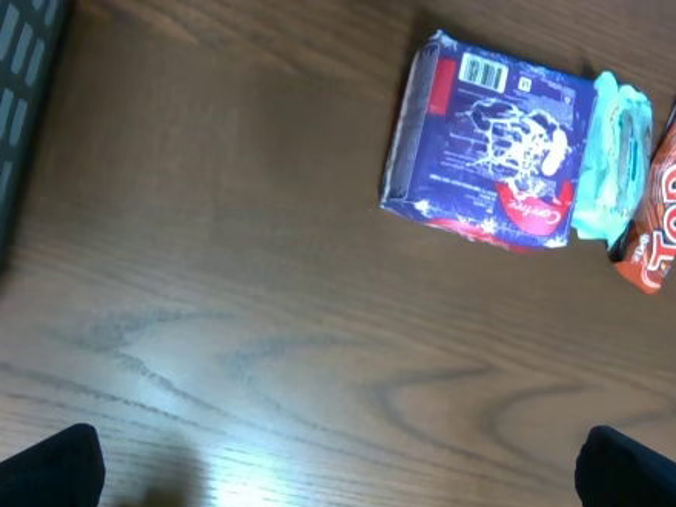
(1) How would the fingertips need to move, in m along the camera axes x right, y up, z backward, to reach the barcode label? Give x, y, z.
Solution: (0.096, 0.170, -0.232)
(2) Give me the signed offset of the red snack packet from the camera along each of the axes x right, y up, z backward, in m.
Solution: (0.250, 0.030, -0.396)
